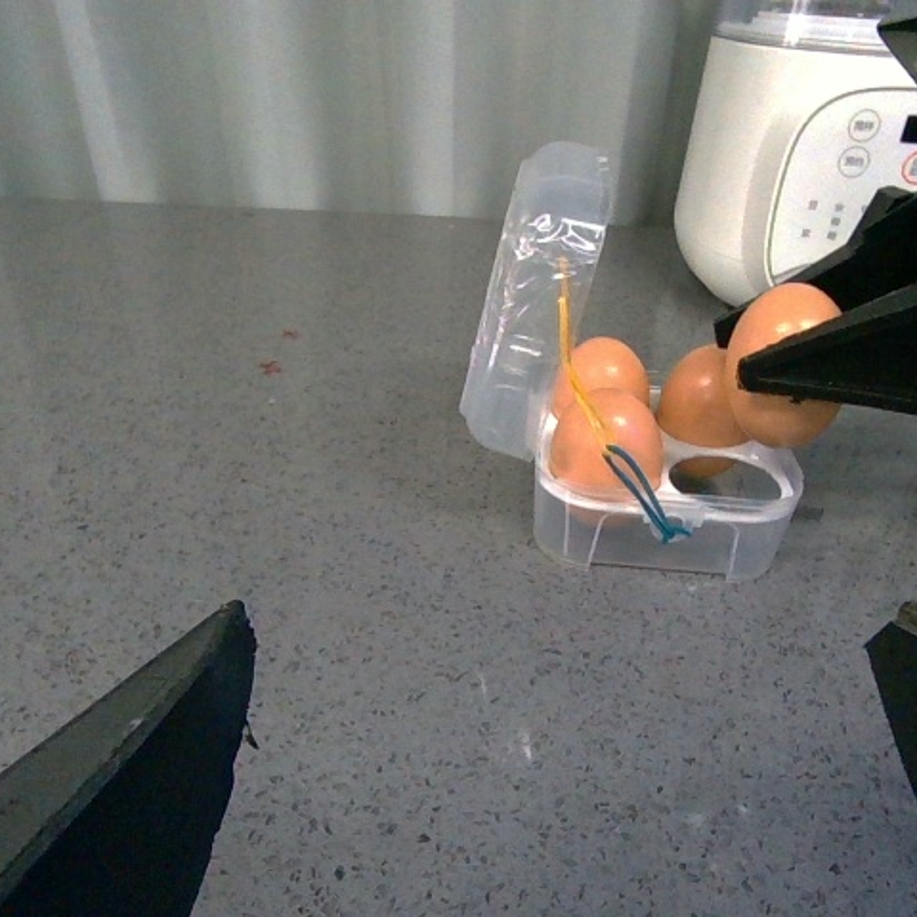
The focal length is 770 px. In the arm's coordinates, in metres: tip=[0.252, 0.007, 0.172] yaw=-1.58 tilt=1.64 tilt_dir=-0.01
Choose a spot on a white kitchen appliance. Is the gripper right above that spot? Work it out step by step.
White kitchen appliance: pixel (812, 119)
Where the gripper would land: below the image
Error right in the image ≈ 0.164 m
Error up in the image ≈ 0.374 m
Image right, in the arm's axes = (cos(yaw), sin(yaw)) = (cos(-1.58), sin(-1.58)) = (-0.009, -1.000)
Image up, in the arm's axes = (-sin(yaw), cos(yaw)) = (1.000, -0.009)
Move = error right * image right + error up * image up = 0.164 * (-0.009, -1.000) + 0.374 * (1.000, -0.009) = (0.373, -0.167) m
Goal = tip + move = (0.252, 0.007) + (0.373, -0.167) = (0.625, -0.160) m
Length of the move = sqrt(0.373^2 + (-0.167)^2) = 0.409 m
Lined up (within 0.02 m)? 0.409 >= 0.02, so no
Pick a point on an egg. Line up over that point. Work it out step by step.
Egg: pixel (788, 310)
Where the gripper would land: below the image
Error right in the image ≈ 0.086 m
Error up in the image ≈ 0.161 m
Image right, in the arm's axes = (cos(yaw), sin(yaw)) = (cos(-1.58), sin(-1.58)) = (-0.009, -1.000)
Image up, in the arm's axes = (-sin(yaw), cos(yaw)) = (1.000, -0.009)
Move = error right * image right + error up * image up = 0.086 * (-0.009, -1.000) + 0.161 * (1.000, -0.009) = (0.160, -0.087) m
Goal = tip + move = (0.252, 0.007) + (0.160, -0.087) = (0.412, -0.080) m
Length of the move = sqrt(0.160^2 + (-0.087)^2) = 0.182 m
Lined up before moving (within 0.02 m)? 0.182 >= 0.02, so no
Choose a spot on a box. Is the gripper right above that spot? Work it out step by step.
Box: pixel (736, 520)
Where the gripper would land: below the image
Error right in the image ≈ 0.077 m
Error up in the image ≈ 0.149 m
Image right, in the arm's axes = (cos(yaw), sin(yaw)) = (cos(-1.58), sin(-1.58)) = (-0.009, -1.000)
Image up, in the arm's axes = (-sin(yaw), cos(yaw)) = (1.000, -0.009)
Move = error right * image right + error up * image up = 0.077 * (-0.009, -1.000) + 0.149 * (1.000, -0.009) = (0.148, -0.078) m
Goal = tip + move = (0.252, 0.007) + (0.148, -0.078) = (0.400, -0.071) m
Length of the move = sqrt(0.148^2 + (-0.078)^2) = 0.167 m
Lined up (within 0.02 m)? 0.167 >= 0.02, so no
